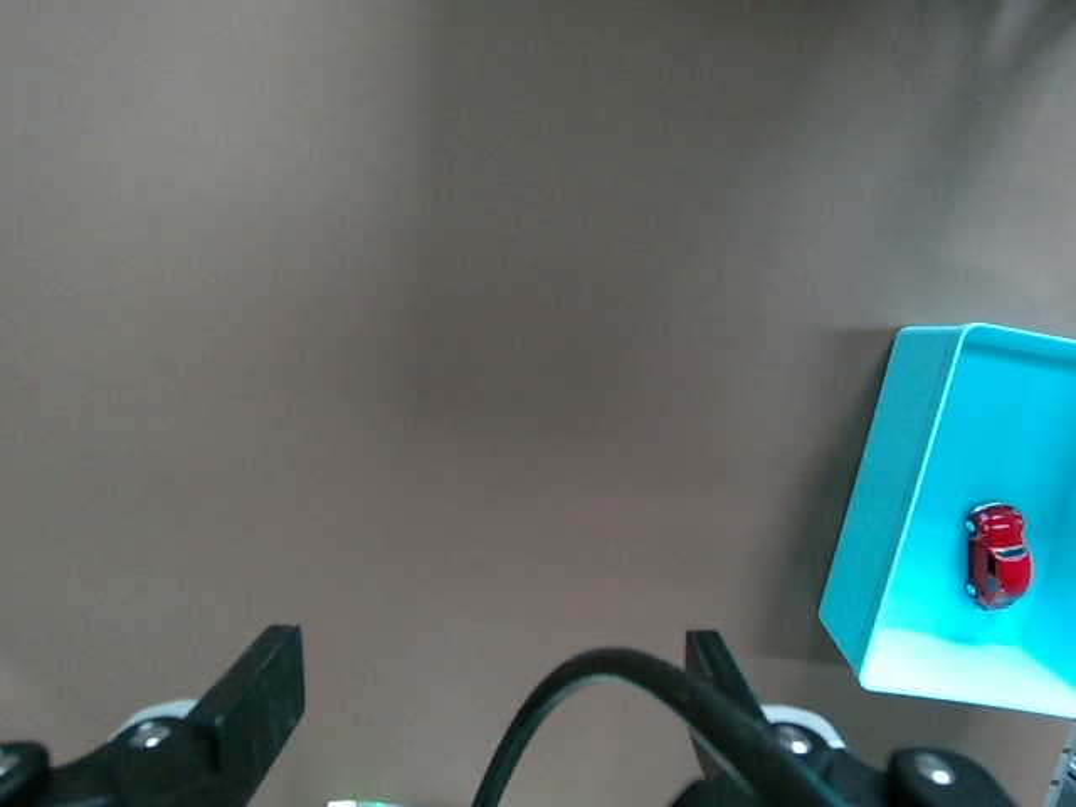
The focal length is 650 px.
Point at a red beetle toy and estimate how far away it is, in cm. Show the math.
Location: (996, 555)
Opposite edges: (999, 503), (999, 607)
Span in pixels = 607 - 503 = 104 px
True span: about 9.7 cm
Distance from the camera = focal length * true span / span in pixels = 650 * 9.7 / 104 = 60.6 cm
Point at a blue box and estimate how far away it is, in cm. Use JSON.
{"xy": [890, 505], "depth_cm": 51.7}
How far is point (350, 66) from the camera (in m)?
0.50
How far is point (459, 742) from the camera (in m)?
0.63
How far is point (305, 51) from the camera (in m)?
0.50
